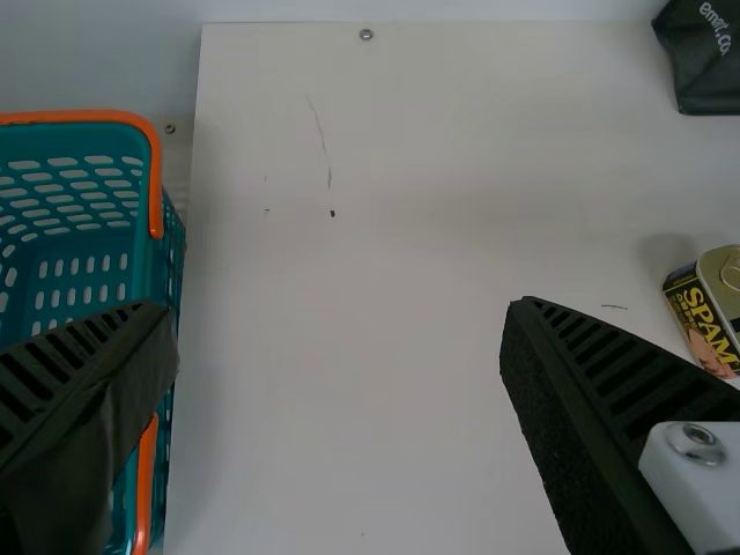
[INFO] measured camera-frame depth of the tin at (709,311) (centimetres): 34.3
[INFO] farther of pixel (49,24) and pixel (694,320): pixel (49,24)
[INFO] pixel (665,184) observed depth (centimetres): 42.8
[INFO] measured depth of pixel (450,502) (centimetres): 33.1
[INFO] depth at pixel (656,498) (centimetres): 6.1
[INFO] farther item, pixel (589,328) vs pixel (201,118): pixel (201,118)
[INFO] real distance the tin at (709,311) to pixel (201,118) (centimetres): 46.9
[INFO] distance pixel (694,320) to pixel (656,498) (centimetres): 37.4
